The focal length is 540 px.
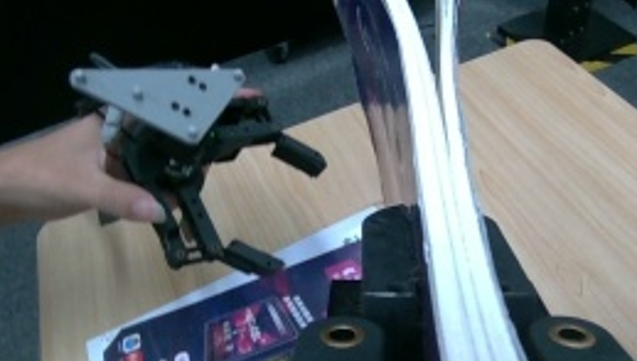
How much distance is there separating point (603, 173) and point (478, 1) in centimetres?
153.2

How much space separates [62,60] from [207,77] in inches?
54.58

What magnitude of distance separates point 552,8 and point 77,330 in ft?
5.109

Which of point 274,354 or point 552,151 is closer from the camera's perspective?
point 274,354

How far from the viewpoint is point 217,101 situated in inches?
12.69

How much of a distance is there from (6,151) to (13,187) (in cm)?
2.9

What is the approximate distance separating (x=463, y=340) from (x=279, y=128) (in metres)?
0.355

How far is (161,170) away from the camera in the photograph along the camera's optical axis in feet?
1.149

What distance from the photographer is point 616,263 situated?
15.90 inches

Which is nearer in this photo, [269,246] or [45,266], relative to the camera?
[269,246]

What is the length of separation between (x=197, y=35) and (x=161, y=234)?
4.568 ft

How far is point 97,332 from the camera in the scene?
45.8 centimetres

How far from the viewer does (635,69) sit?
4.762 feet

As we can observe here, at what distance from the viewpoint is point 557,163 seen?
0.490 metres

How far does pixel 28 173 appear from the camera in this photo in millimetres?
360

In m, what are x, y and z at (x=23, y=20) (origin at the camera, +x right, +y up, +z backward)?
(-0.729, 0.396, -1.443)

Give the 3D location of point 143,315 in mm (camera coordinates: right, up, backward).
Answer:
(-140, -110, -443)

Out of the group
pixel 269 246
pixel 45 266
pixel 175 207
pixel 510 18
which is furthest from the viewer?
pixel 510 18

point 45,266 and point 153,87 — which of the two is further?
point 45,266

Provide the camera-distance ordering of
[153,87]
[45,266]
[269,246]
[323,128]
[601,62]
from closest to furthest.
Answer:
[153,87], [269,246], [45,266], [323,128], [601,62]

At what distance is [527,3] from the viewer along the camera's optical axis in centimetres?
177.7

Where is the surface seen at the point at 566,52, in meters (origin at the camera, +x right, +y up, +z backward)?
(0.738, 0.380, -1.536)

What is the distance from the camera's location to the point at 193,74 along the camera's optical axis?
1.055ft
